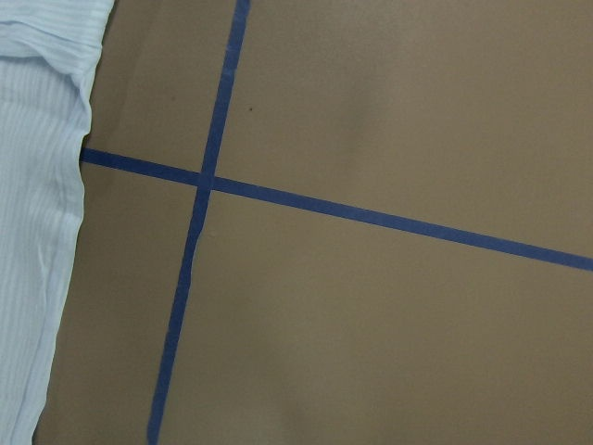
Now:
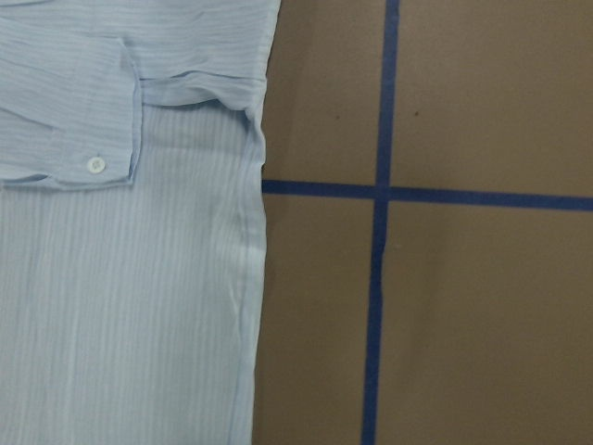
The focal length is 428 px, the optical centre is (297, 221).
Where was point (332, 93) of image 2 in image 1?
[170, 72]
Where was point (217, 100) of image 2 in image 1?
[43, 59]
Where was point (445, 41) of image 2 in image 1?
[290, 42]
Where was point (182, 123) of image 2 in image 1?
[5, 75]
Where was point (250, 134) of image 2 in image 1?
[78, 101]
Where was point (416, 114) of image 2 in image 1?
[250, 110]
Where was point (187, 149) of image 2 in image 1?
[9, 103]
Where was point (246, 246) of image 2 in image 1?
[63, 212]
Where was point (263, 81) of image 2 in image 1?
[97, 48]
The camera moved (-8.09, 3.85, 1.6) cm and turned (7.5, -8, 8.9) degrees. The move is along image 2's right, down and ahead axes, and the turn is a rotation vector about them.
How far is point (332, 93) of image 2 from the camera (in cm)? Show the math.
Match in image 1: (170, 72)
Lens distortion: small
With the camera's turn undone = (170, 72) rotated by (-7.5, 8, -8.9) degrees = (220, 151)
Shift in x = 220 − 332 = -112 px
Pixels from centre = 220 − 297 = -77 px
Depth = (focal length × move right − pixels from centre × move ahead) ÷ shift = (428 × (-8.09) − (-77) × 1.6) ÷ (-112) = (-3462.52 − (-123.2)) ÷ (-112) = -3339.32 ÷ (-112) = 29.8 cm
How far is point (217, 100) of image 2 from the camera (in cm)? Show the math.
Match in image 1: (43, 59)
Lens distortion: small
With the camera's turn undone = (43, 59) rotated by (-7.5, 8, -8.9) degrees = (109, 161)
Shift in x = 109 − 217 = -108 px
Pixels from centre = 109 − 297 = -188 px
Depth = (focal length × move right − pixels from centre × move ahead) ÷ shift = (428 × (-8.09) − (-188) × 1.6) ÷ (-108) = (-3462.52 − (-300.8)) ÷ (-108) = -3161.72 ÷ (-108) = 29.3 cm
